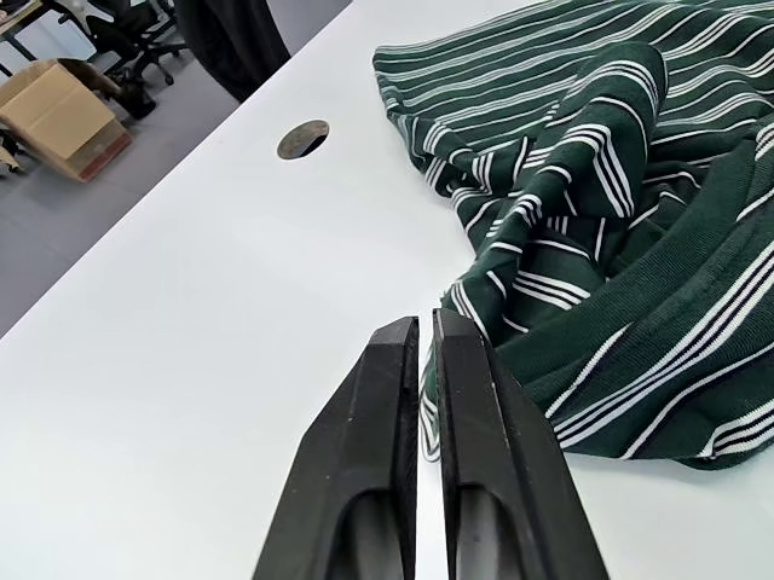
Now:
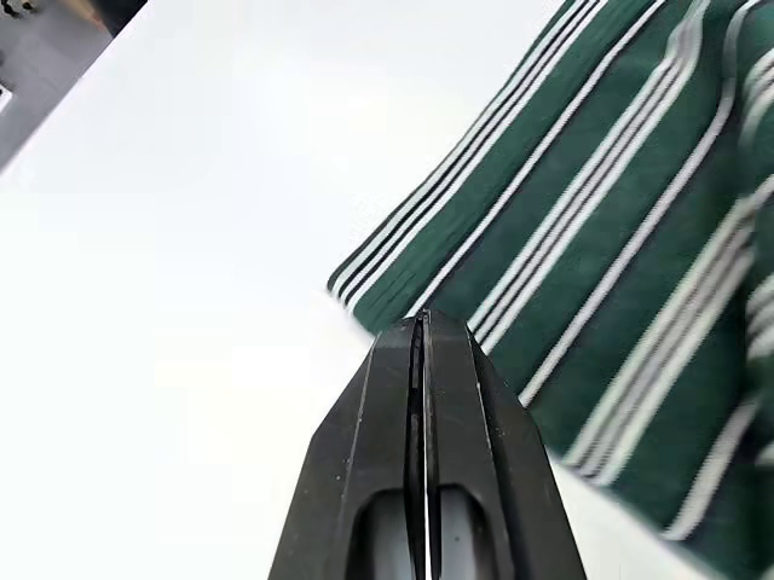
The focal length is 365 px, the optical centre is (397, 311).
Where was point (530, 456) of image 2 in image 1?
on the gripper
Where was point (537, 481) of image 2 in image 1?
on the gripper
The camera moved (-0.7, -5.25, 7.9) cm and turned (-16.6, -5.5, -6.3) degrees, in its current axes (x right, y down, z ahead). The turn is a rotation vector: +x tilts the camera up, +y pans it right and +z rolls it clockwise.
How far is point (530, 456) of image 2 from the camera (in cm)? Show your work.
Match in image 1: it moves with the camera, so can't triangulate
Depth by eye ≈ 5.7 cm
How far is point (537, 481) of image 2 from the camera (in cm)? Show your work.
Match in image 1: it moves with the camera, so can't triangulate
Depth by eye ≈ 5.4 cm
